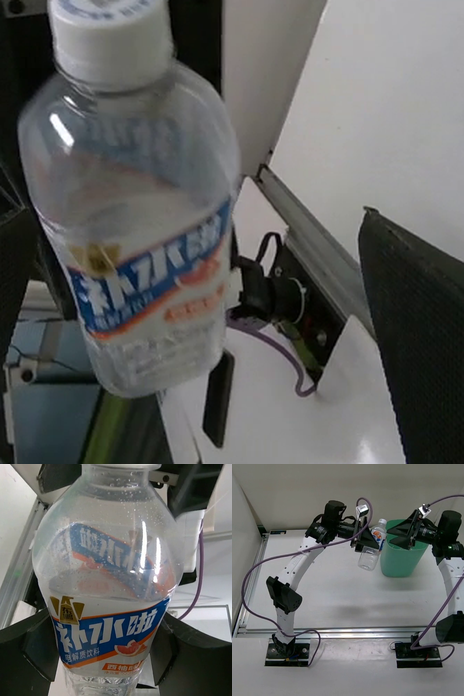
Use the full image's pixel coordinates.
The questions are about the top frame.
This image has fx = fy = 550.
Question: Measure the sideways offset of the bottle near (139, 230) from the jaws. [cm]
Answer: left: 1.9 centimetres

Question: How much reach is still needed along the approach axis to get level with the bottle near (139, 230) in cm?
Answer: 0.7 centimetres

